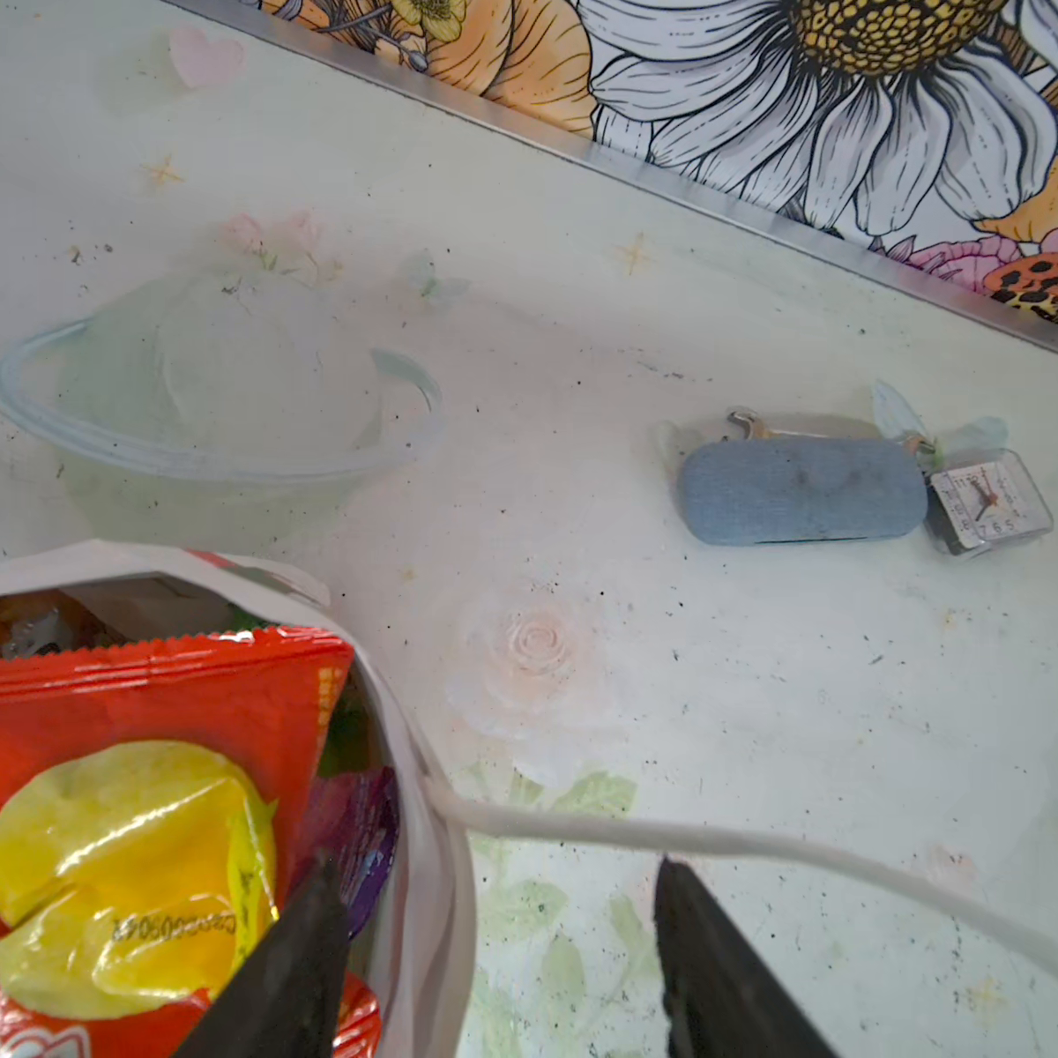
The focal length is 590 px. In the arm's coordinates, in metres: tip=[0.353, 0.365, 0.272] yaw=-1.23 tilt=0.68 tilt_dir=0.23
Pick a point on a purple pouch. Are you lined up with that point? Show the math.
Purple pouch: at (349, 828)
Spot straight below the gripper: (454, 752)
Offset right in the picture ≈ -0.031 m
Offset up in the picture ≈ -0.001 m
Picture right, in the arm's axes = (cos(yaw), sin(yaw)) = (cos(-1.23), sin(-1.23)) = (0.334, -0.942)
Picture up, in the arm's axes = (-sin(yaw), cos(yaw)) = (0.942, 0.334)
Move = offset right × picture right + offset up × picture up = -0.031 × (0.334, -0.942) + (-0.001) × (0.942, 0.334) = (-0.011, 0.029) m
Target = tip + move = (0.353, 0.365) + (-0.011, 0.029) = (0.342, 0.394) m
Length of the move = √((-0.011)² + 0.029²) = 0.031 m
Lined up (within 0.02 m)? 0.031 ≥ 0.02, so no
